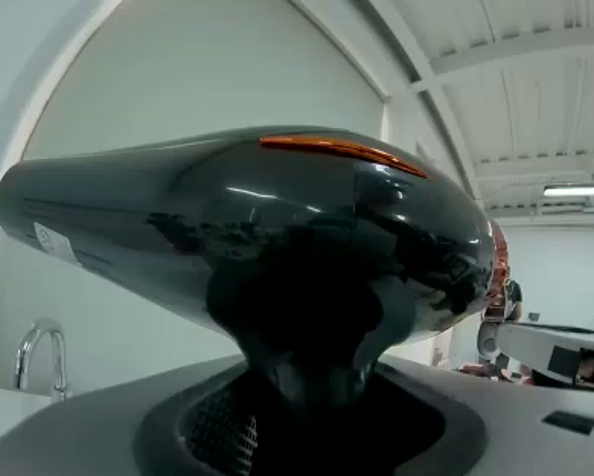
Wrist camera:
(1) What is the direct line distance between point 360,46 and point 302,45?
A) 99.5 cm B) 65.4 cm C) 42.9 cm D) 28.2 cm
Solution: C
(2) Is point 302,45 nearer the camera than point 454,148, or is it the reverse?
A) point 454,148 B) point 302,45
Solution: B
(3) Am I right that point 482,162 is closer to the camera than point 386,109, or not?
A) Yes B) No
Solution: B
